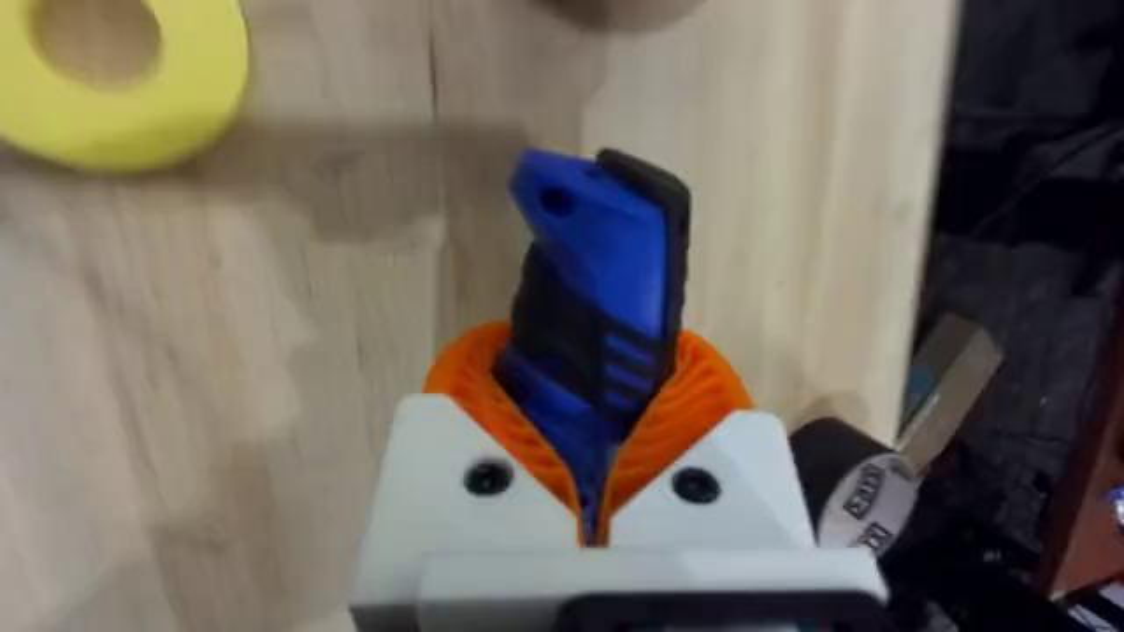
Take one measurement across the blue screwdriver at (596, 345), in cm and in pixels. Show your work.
Physical span ≈ 4.2 cm
Edge pixels: (508, 339), (674, 352)
Apparent span = √((674 − 508)² + (352 − 339)²) = 167 px
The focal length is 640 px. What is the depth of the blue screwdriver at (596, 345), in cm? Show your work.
Distance from the camera = focal length × physical span ÷ apparent span = 640 × 4.2 ÷ 167 = 16.1 cm
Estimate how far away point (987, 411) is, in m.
2.313
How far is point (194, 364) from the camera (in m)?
0.263
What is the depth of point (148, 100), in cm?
21.9
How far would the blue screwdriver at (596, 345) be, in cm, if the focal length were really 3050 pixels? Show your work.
Distance from the camera = focal length × physical span ÷ apparent span = 3050 × 4.2 ÷ 167 = 76.7 cm
